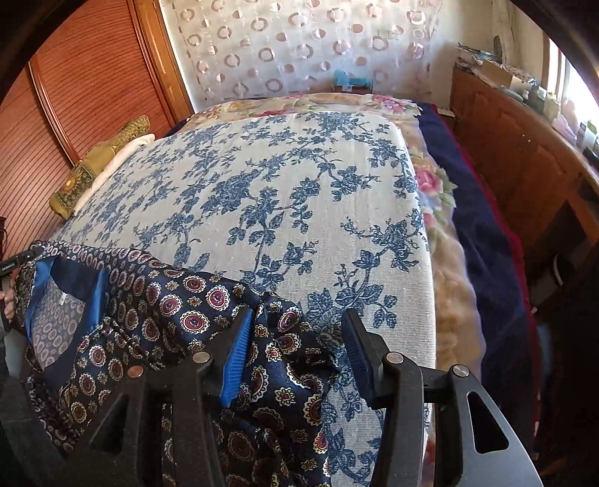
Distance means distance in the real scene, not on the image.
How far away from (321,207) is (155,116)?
1359mm

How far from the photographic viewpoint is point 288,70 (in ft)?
4.98

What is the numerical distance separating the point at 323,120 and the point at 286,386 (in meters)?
0.36

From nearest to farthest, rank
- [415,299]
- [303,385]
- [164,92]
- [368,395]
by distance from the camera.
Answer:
[368,395] → [303,385] → [415,299] → [164,92]

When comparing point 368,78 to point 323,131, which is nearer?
point 323,131

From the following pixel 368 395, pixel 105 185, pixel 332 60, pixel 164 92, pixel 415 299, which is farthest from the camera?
pixel 332 60

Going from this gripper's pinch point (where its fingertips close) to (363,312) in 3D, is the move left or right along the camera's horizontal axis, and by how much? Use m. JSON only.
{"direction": "right", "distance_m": 0.041}

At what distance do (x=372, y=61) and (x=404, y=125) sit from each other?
114.9 cm

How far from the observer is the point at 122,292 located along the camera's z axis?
155 mm

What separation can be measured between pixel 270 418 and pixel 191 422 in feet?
0.20

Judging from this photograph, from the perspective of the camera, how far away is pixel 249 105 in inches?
44.68

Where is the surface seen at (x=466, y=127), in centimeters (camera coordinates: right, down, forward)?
(129.6, -99.0, 123.1)

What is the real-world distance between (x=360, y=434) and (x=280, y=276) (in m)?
0.12

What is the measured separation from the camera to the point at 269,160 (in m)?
0.27

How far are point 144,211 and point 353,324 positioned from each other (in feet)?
0.96

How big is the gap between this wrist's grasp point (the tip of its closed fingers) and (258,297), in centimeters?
3.0

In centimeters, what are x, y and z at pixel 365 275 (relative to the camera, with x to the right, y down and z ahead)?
(4.7, 1.3, 15.7)

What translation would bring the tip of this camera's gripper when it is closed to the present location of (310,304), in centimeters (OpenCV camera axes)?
(0.8, -0.6, 2.2)

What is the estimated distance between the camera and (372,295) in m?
0.15

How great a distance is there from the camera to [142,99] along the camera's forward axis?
0.84 m

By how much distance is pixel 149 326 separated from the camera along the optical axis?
0.14 m

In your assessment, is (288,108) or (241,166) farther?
(288,108)

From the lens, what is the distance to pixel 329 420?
0.11m

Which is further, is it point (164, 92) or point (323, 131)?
point (164, 92)

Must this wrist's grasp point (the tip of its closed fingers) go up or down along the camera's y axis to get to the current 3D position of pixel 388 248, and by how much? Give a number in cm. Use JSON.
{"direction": "up", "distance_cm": 4.3}

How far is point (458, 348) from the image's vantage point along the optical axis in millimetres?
318

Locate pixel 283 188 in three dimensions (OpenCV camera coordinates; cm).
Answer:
(-1.3, -6.9, 23.1)
